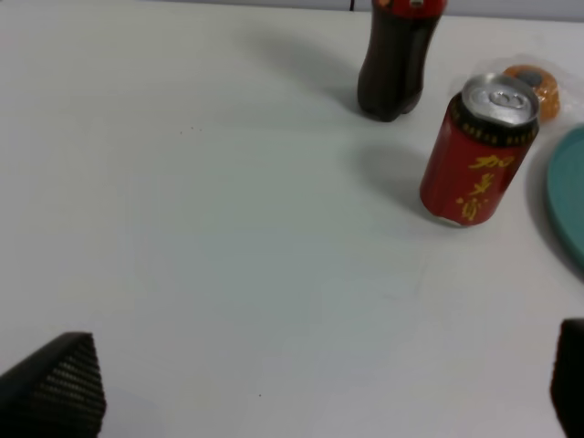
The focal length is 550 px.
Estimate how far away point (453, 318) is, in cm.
40.8
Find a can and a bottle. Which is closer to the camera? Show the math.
Can: pixel (489, 130), depth ≈ 37.8 cm
Bottle: pixel (390, 86), depth ≈ 49.0 cm
Comparison: 37.8 < 49.0
Answer: can
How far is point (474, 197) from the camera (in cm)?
42.9
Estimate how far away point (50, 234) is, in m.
0.426
